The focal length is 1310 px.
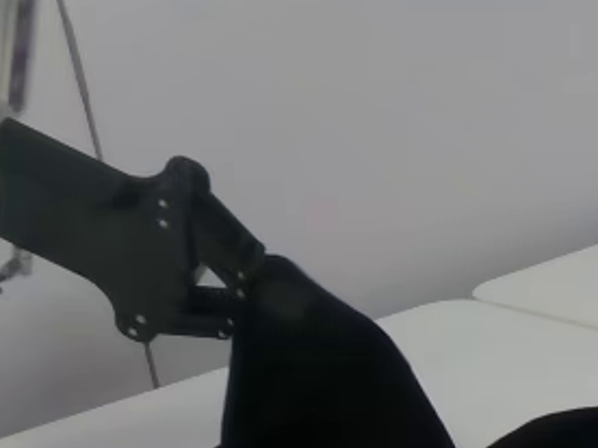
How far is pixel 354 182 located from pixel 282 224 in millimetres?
59

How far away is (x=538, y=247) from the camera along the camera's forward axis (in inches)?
38.22

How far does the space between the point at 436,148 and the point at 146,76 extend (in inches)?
8.32

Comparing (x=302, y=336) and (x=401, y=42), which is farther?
(x=401, y=42)

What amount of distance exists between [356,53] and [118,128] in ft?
0.557

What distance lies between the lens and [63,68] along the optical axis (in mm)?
835

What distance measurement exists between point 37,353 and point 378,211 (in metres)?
0.248

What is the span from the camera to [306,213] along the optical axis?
0.902m

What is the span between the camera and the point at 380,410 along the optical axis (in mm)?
556

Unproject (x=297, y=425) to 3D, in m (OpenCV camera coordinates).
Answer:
(-0.001, 0.085, 0.549)

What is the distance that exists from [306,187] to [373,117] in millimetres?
68

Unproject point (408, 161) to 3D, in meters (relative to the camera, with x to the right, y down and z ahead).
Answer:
(0.077, -0.044, 0.924)

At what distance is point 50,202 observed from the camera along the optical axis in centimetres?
58.3

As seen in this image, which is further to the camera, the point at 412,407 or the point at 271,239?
the point at 271,239

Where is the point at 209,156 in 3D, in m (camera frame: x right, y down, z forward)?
(-0.058, -0.044, 0.874)

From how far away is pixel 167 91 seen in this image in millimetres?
860

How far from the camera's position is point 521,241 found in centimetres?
96.5

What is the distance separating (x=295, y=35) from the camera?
884mm

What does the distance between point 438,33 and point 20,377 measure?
0.364m

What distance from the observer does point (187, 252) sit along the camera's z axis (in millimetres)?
569
